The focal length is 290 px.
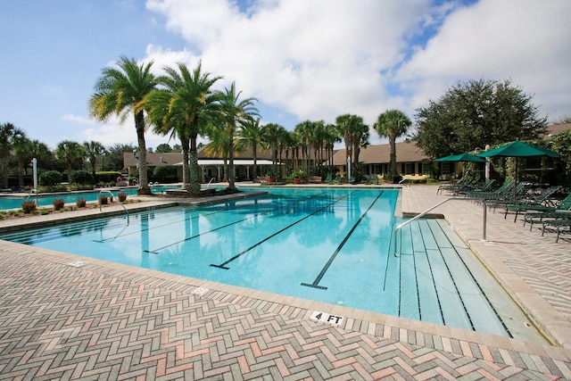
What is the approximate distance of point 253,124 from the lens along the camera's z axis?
24.3m

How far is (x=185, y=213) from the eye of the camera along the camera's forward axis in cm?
1397

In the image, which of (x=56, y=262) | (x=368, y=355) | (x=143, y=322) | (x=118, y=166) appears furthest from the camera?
(x=118, y=166)

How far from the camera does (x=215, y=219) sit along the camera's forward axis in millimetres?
12523

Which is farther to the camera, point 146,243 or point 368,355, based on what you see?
point 146,243

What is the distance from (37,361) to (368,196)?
1912 cm

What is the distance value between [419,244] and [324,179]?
27478mm

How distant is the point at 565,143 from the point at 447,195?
5.58m

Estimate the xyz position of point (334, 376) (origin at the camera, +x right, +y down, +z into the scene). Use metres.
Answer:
(0.43, 1.62, 2.56)

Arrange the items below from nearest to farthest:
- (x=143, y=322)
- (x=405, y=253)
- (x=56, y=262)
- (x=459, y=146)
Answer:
(x=143, y=322) → (x=56, y=262) → (x=405, y=253) → (x=459, y=146)

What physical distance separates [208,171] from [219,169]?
790cm

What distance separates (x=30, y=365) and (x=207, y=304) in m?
1.81

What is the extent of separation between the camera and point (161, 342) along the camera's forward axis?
10.2 feet

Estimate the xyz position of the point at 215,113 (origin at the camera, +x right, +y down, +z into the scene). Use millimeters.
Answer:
(-4418, -4841, 18469)

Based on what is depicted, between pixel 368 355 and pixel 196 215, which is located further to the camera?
pixel 196 215

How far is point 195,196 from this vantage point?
739 inches

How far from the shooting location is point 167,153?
47.4 metres

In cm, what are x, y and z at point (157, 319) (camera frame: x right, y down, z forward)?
(-157, 158, 358)

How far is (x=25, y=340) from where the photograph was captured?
3191 millimetres

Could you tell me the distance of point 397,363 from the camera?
271 cm

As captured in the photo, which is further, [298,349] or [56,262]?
[56,262]

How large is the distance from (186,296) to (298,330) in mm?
1844

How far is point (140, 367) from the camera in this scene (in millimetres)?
2725
